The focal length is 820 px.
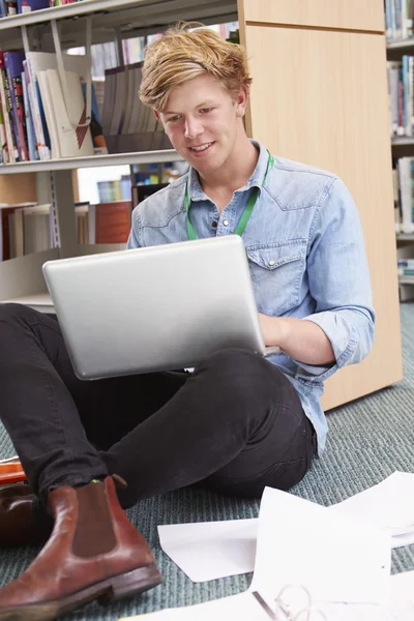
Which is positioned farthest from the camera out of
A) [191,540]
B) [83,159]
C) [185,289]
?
[83,159]

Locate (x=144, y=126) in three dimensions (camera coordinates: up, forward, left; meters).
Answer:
(0.46, 2.06, 0.16)

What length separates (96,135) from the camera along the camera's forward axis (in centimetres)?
217

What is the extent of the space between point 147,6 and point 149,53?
0.83 meters

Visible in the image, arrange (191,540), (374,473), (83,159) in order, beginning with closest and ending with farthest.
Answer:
(191,540), (374,473), (83,159)

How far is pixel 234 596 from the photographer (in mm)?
969

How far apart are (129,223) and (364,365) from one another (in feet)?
3.03

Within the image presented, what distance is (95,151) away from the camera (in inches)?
85.6

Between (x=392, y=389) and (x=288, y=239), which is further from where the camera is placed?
(x=392, y=389)

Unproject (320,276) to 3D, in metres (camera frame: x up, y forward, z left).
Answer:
(0.05, 1.29, -0.18)

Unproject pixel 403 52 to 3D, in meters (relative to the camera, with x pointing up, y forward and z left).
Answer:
(1.03, 3.25, -0.78)

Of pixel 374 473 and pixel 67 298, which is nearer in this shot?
pixel 67 298

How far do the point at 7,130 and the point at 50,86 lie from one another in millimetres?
180

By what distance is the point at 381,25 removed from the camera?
1980 mm

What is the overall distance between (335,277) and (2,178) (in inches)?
83.1

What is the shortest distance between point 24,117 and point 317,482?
4.25 feet

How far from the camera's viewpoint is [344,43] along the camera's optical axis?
1857 millimetres

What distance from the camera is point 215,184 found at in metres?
1.38

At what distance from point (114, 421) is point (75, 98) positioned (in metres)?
1.14

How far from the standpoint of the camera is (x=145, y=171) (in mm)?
3480

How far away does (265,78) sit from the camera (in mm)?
1675

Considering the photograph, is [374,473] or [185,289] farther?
[374,473]

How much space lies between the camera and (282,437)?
1.17 meters
